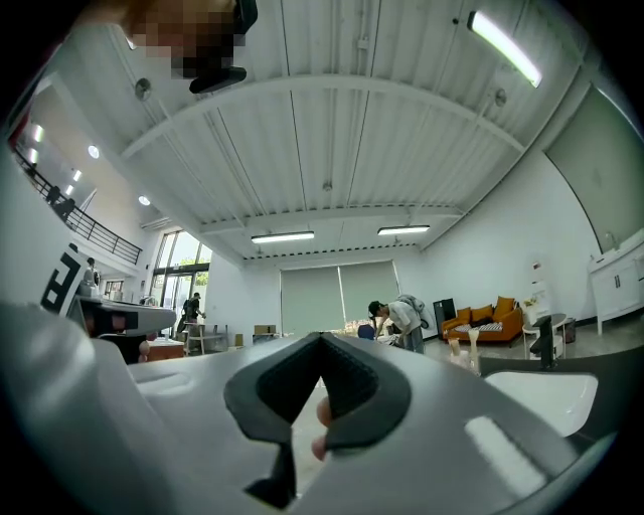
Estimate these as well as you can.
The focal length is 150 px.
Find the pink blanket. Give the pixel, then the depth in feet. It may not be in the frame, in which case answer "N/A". N/A
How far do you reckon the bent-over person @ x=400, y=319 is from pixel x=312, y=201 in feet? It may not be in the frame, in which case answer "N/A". The vector from the bent-over person @ x=400, y=319 to pixel x=312, y=201 has a length of 7.2 ft.
